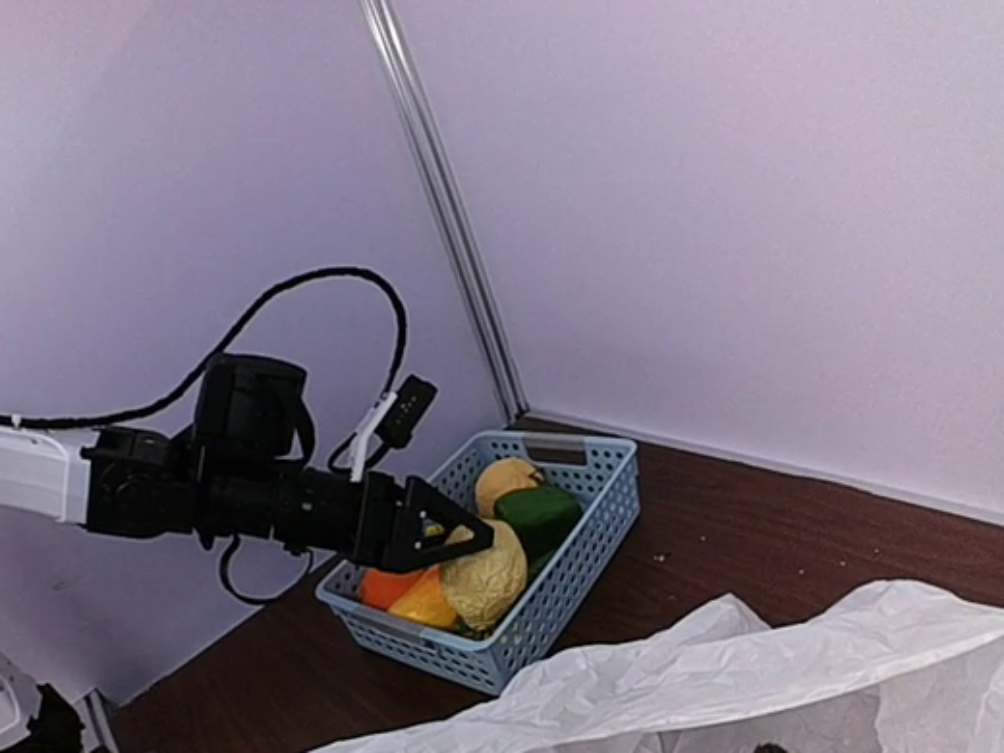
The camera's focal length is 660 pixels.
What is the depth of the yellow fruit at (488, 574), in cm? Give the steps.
Real size ≈ 7.2 cm
Edges: (454, 608), (520, 545)
Size in pixels = sqrt((520 - 454)^2 + (608 - 545)^2) = 91 px
Distance = focal length * real size / size in pixels = 660 * 7.2 / 91 = 52.2 cm
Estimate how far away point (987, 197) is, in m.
0.373
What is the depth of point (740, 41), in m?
0.468
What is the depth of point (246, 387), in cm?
41.0
